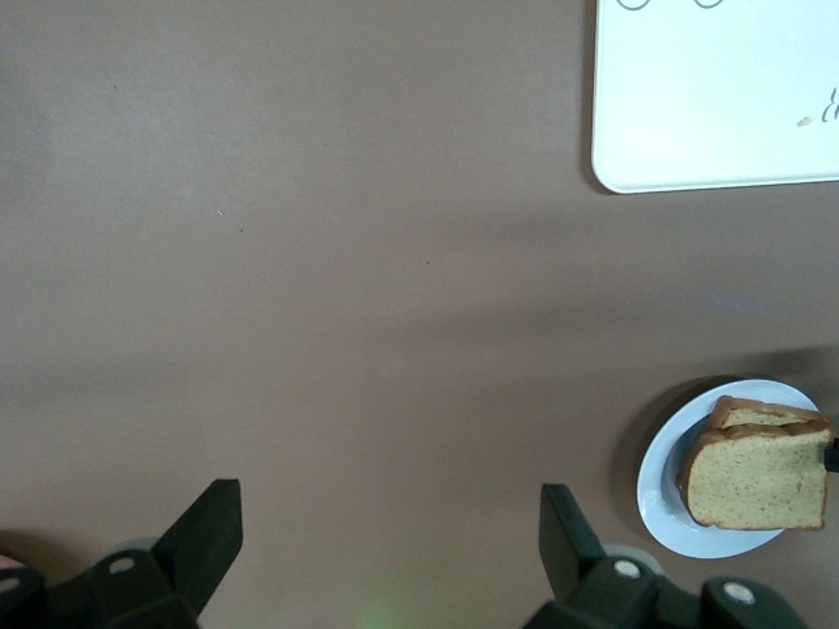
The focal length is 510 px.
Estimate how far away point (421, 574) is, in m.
0.575
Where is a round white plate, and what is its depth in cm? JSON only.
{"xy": [665, 516], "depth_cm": 55.9}
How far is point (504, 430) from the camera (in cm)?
53.7
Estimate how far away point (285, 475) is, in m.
0.522
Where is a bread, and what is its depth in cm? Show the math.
Pixel: (753, 477)
Opposite edges: (747, 529), (762, 403)
Span in pixels = √((762 - 747)² + (529 - 403)²) = 127 px
Actual span ≈ 13.4 cm
Depth = focal length × actual span / span in pixels = 510 × 13.4 / 127 = 53.8 cm
